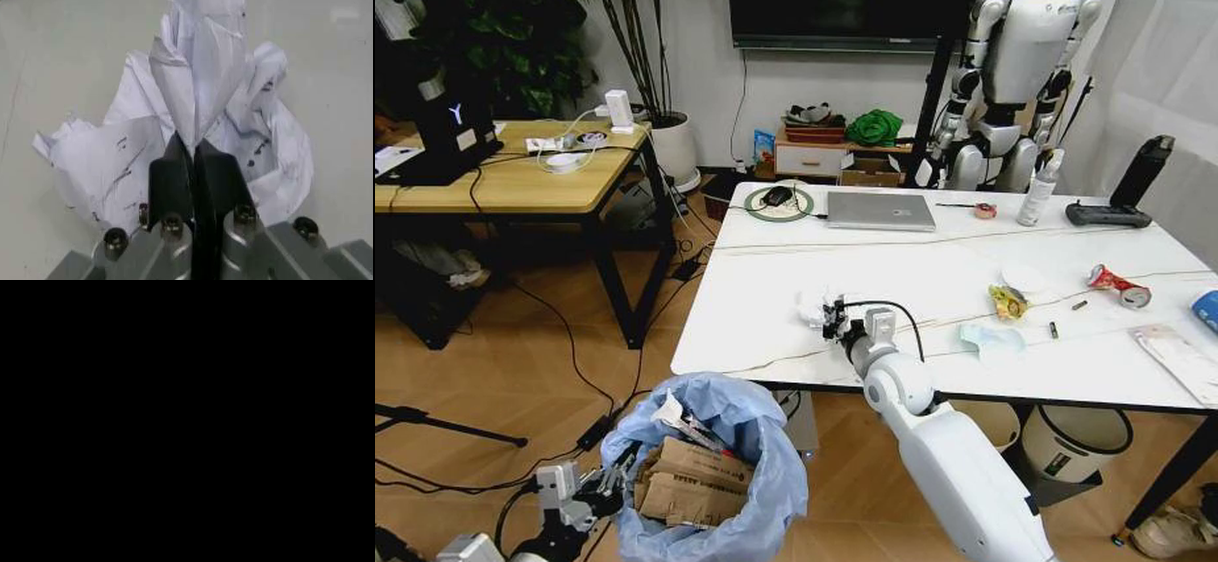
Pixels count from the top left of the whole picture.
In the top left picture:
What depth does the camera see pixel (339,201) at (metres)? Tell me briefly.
Close to 0.15 meters.
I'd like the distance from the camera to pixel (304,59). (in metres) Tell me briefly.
I'd estimate 0.22 meters.
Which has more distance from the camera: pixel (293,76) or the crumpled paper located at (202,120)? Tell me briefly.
That would be pixel (293,76).
